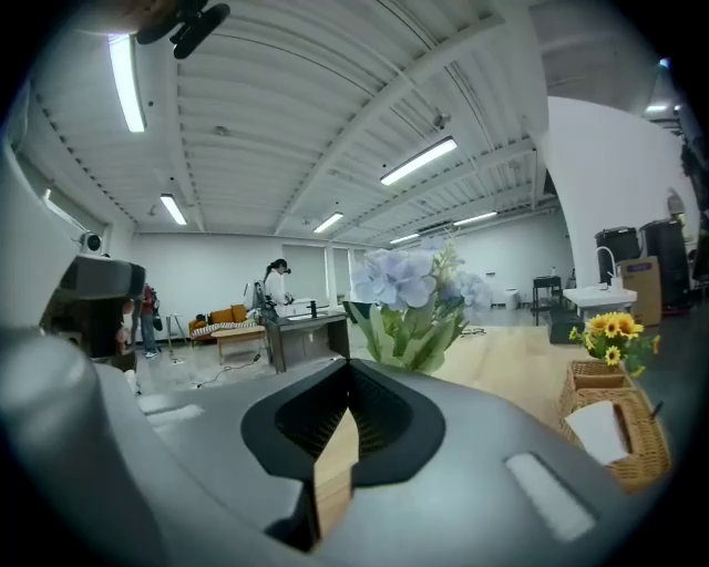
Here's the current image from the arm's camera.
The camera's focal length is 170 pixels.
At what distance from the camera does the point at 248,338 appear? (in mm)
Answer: Around 2542 millimeters.
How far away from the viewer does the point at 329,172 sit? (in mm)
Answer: 2451 millimeters.
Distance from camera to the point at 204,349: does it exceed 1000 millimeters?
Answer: yep
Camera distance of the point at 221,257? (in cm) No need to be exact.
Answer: Around 372 centimeters.
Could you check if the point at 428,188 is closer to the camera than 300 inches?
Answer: yep
